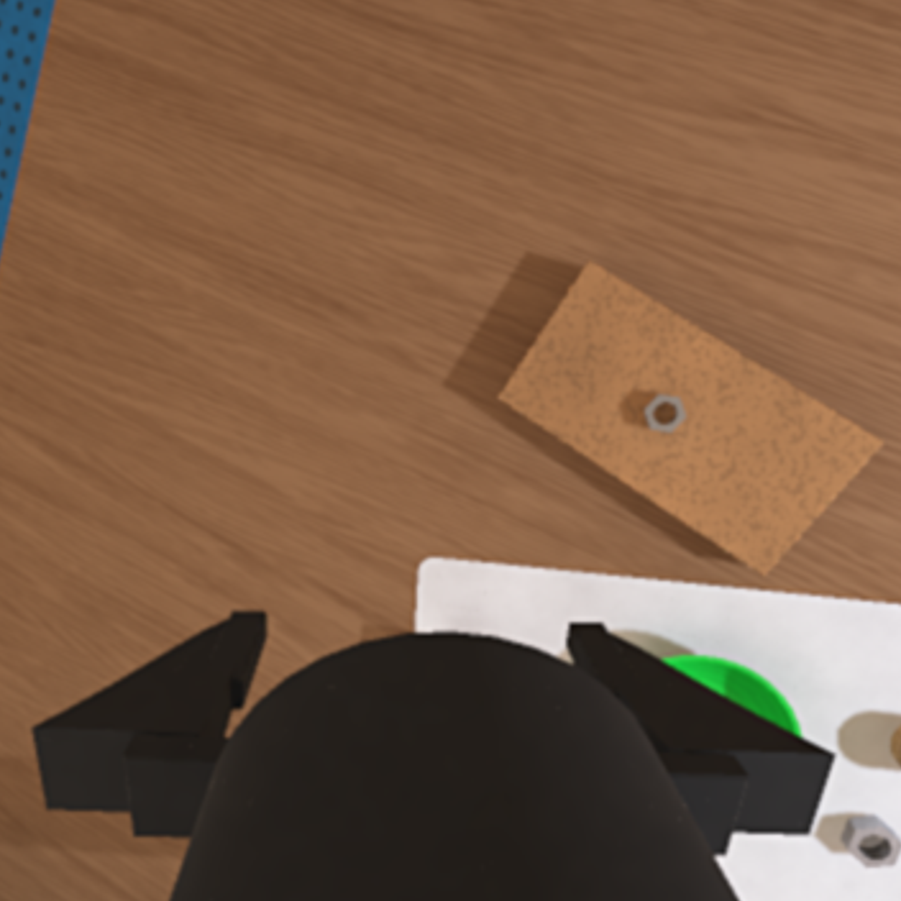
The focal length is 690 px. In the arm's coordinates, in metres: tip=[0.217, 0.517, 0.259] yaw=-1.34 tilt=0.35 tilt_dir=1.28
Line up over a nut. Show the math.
Nut: at (677, 421)
Going straight down, the gripper lands at: (536, 492)
Gap right in the picture ≈ 0.076 m
Gap up in the picture ≈ 0.049 m
Picture right, in the arm's axes = (cos(yaw), sin(yaw)) = (cos(-1.34), sin(-1.34)) = (0.229, -0.973)
Picture up, in the arm's axes = (-sin(yaw), cos(yaw)) = (0.973, 0.229)
Move = gap right · picture right + gap up · picture up = 0.076 · (0.229, -0.973) + 0.049 · (0.973, 0.229) = (0.065, -0.063) m
Goal = tip + move = (0.217, 0.517) + (0.065, -0.063) = (0.282, 0.454) m
Length of the move = √(0.065² + (-0.063)²) = 0.091 m
Already lined up (within 0.02 m)? 0.091 ≥ 0.02, so no
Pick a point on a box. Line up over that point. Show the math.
Box: at (725, 441)
Going straight down, the gripper lands at: (536, 492)
Gap right in the picture ≈ 0.104 m
Gap up in the picture ≈ 0.038 m
Picture right, in the arm's axes = (cos(yaw), sin(yaw)) = (cos(-1.34), sin(-1.34)) = (0.229, -0.973)
Picture up, in the arm's axes = (-sin(yaw), cos(yaw)) = (0.973, 0.229)
Move = gap right · picture right + gap up · picture up = 0.104 · (0.229, -0.973) + 0.038 · (0.973, 0.229) = (0.061, -0.092) m
Goal = tip + move = (0.217, 0.517) + (0.061, -0.092) = (0.278, 0.425) m
Length of the move = √(0.061² + (-0.092)²) = 0.110 m
Already lined up (within 0.02 m)? 0.110 ≥ 0.02, so no
